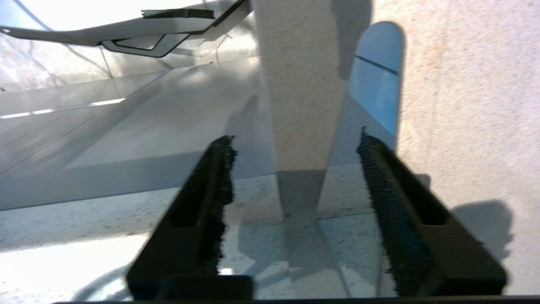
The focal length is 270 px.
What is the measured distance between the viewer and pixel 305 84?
101mm

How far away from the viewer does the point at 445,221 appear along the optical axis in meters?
0.07

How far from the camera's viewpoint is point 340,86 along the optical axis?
10.2cm

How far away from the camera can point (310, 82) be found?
0.10 metres

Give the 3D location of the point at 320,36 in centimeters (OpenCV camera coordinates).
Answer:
(1.7, -4.0, 9.4)

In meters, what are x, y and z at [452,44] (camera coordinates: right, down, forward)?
(0.065, -0.039, 0.096)

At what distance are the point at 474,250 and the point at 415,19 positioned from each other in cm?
7.4

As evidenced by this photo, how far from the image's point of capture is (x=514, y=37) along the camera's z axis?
95 mm

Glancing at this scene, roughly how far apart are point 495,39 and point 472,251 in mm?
78

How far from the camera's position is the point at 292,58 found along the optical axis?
0.10 meters

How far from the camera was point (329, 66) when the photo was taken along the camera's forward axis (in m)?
0.10

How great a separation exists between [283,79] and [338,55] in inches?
0.83

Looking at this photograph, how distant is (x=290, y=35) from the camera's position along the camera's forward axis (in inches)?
3.64

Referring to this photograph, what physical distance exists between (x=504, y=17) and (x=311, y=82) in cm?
6.8

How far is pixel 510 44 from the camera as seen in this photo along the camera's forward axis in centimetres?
9.7

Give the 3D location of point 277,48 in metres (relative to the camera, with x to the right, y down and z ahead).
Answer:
(0.002, -0.036, 0.094)
